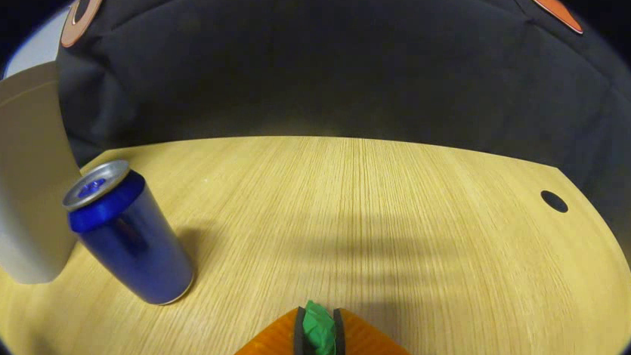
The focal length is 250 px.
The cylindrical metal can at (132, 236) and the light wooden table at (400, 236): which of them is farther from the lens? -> the light wooden table
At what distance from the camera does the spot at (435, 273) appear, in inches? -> 6.7 in
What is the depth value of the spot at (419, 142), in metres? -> 0.397 m
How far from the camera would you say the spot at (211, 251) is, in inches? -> 7.9 in
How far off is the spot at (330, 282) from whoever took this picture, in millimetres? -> 171 mm
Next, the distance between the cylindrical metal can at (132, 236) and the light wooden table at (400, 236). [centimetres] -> 22.2 cm
